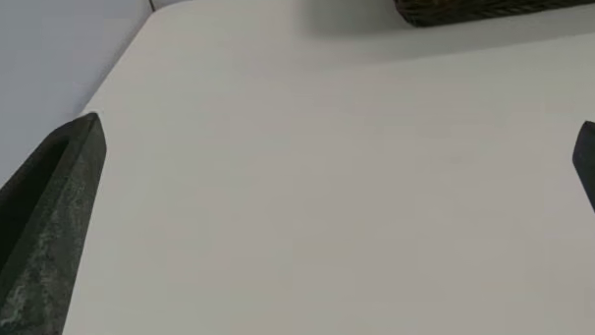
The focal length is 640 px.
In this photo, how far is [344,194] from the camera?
342mm

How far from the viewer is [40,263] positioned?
0.284 feet

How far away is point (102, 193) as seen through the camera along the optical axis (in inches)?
15.46

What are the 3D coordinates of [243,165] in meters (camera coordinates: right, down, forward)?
(-0.032, -0.001, 0.385)

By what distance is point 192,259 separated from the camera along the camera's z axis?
325 mm

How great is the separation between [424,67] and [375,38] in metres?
0.07

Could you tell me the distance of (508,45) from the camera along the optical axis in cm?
43.3

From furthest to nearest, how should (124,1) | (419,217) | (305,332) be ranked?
(124,1) > (419,217) > (305,332)

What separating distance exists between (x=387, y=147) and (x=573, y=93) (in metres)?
0.12

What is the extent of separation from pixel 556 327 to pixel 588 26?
0.861 feet

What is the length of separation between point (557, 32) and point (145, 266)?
1.026 ft

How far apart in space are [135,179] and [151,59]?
18.2 cm

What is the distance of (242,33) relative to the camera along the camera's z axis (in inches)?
21.65

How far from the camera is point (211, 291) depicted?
304 mm

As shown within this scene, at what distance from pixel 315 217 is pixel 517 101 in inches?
5.76

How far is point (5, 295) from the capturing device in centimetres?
7.7

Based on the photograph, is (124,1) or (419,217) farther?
(124,1)

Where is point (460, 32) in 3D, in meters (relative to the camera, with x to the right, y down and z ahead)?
(0.120, -0.099, 0.465)

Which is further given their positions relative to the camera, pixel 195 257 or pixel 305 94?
pixel 305 94

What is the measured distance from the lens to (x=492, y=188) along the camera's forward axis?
0.32 metres

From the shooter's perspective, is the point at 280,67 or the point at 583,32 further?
the point at 280,67

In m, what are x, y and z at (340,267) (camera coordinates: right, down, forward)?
(0.020, 0.047, 0.299)

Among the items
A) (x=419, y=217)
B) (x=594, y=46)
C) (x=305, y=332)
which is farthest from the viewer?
(x=594, y=46)
